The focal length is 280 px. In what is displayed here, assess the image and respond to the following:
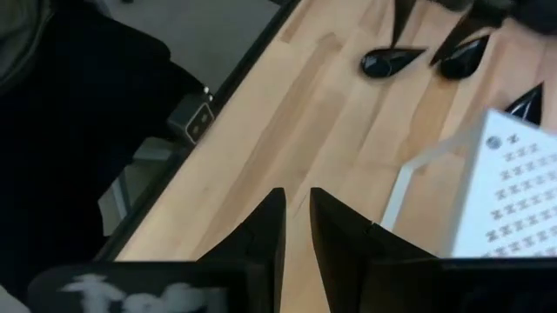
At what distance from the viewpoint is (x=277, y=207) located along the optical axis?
85 millimetres

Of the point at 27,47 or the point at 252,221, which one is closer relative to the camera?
the point at 252,221

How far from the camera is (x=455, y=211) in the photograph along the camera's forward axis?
0.199 metres

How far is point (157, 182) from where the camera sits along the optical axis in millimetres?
343

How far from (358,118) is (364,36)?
14.0 cm

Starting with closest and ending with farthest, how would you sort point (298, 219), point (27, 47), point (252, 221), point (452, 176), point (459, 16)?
1. point (252, 221)
2. point (298, 219)
3. point (452, 176)
4. point (459, 16)
5. point (27, 47)

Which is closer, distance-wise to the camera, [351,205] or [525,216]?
[525,216]

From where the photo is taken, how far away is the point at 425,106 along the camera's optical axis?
39.7cm

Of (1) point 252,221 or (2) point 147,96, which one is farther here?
(2) point 147,96

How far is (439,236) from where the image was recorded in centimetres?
33.9

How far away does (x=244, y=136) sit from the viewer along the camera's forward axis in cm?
36.9

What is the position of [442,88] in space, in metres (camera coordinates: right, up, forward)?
(0.239, 0.096, 0.408)

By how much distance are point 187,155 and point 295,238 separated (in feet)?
0.548

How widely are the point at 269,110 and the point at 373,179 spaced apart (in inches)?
6.39

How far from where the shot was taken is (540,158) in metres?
0.210

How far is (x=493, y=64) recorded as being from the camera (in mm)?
425

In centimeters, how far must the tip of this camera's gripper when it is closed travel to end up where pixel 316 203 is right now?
1.4

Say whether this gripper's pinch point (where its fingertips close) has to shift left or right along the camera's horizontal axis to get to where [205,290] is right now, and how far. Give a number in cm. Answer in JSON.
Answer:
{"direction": "left", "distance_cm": 1.9}

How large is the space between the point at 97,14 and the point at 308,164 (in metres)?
0.635

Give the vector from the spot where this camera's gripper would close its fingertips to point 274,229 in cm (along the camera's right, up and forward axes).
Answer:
(-1.1, -0.1, -3.7)

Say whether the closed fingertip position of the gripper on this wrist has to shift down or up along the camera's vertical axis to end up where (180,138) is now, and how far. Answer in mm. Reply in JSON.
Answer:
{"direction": "up", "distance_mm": 37}

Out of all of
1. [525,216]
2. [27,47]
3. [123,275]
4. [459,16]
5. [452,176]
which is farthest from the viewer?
[27,47]

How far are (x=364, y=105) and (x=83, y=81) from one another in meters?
0.556

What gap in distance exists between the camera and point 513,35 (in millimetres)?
446

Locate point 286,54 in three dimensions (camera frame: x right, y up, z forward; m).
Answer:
(0.014, 0.146, 0.414)

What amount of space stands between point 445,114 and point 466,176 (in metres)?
0.222

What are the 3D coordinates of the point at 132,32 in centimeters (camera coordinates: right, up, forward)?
(-33.8, 28.6, 66.0)
